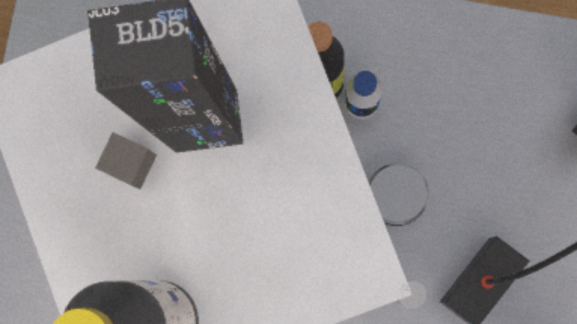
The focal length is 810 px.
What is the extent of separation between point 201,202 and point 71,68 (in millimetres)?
136

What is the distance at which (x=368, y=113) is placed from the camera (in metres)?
1.133

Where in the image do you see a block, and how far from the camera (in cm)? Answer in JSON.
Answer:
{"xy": [125, 160], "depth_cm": 55.1}

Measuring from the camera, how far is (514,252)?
106.5 centimetres

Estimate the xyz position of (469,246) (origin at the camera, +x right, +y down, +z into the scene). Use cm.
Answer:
(25.0, 11.7, 112.8)

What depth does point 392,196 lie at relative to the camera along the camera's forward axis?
3.640ft

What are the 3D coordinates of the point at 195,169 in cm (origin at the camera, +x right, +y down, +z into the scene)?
(-6.6, 0.6, 57.6)

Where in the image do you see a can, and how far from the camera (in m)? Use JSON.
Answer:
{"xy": [399, 193], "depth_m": 1.110}

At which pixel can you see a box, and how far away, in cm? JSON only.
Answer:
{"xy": [164, 73], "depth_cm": 38.6}

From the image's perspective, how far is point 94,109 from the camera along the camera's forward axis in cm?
58.6

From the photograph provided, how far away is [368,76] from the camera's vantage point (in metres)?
1.051

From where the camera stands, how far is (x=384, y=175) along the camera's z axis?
1114 mm

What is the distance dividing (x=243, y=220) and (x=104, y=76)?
8.10 inches

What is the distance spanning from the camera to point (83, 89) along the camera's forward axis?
23.17 inches

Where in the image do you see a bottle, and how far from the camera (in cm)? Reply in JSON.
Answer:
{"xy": [363, 94], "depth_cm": 104.8}

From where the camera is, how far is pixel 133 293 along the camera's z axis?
43.6 cm

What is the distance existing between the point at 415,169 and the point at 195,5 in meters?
0.586
